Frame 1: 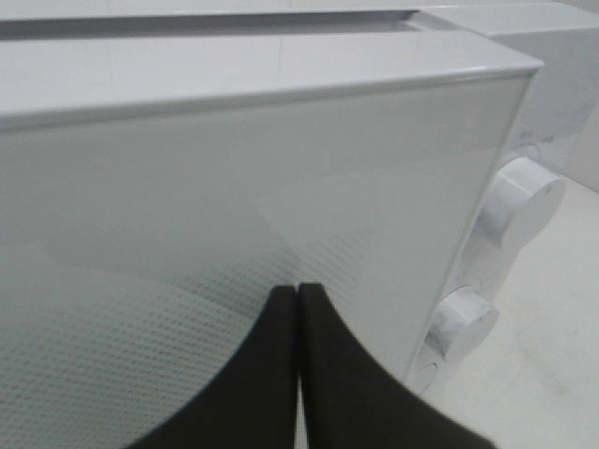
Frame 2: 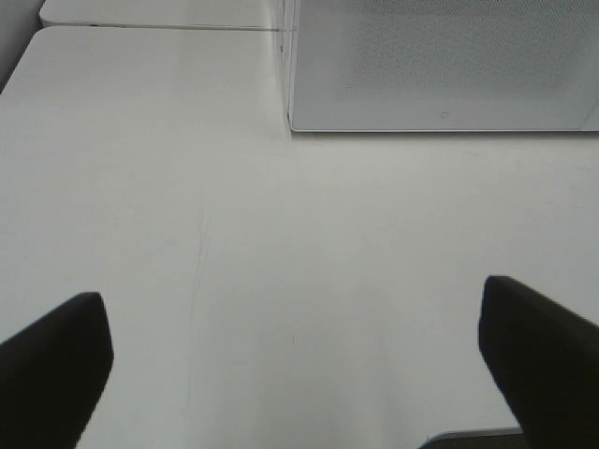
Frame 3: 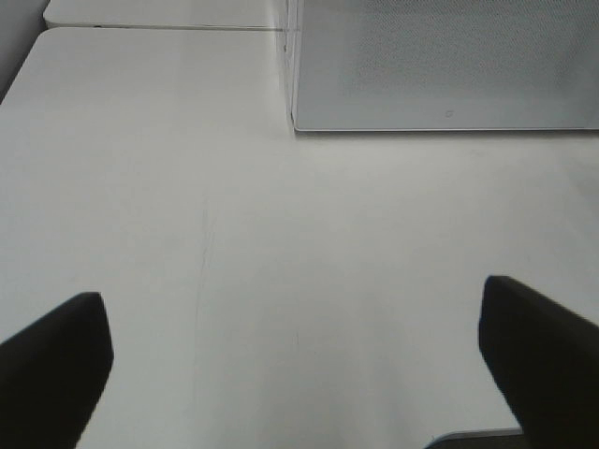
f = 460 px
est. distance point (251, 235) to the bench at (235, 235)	1.6 centimeters
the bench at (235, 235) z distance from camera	45.6 centimeters
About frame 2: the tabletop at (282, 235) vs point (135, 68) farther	point (135, 68)
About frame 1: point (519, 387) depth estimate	34.3 centimeters
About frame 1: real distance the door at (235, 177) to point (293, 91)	2.2 centimeters
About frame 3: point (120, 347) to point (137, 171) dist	20.2 centimeters
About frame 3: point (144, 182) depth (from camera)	49.6 centimeters
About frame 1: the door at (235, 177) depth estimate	10.0 centimeters
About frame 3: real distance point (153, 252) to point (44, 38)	43.7 centimeters
